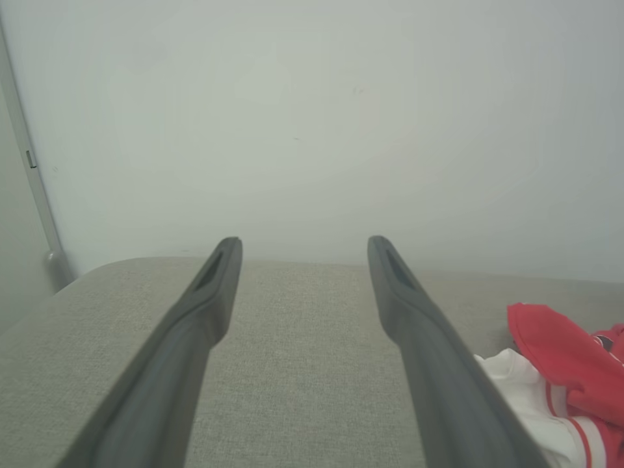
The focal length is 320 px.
**Question:** Find how much deeper pixel x=572, y=234 is than the T-shirt at x=604, y=384 in this image. (Unit: inches) Number only.
**Answer:** 16

**Question:** the depth at the pale wall at x=357, y=130? (Unit: inches) Number only.
**Answer:** 23

**Question:** Depth order question: does pixel x=138, y=329 come after pixel x=103, y=90 going away from the camera? Yes or no?
**Answer:** no

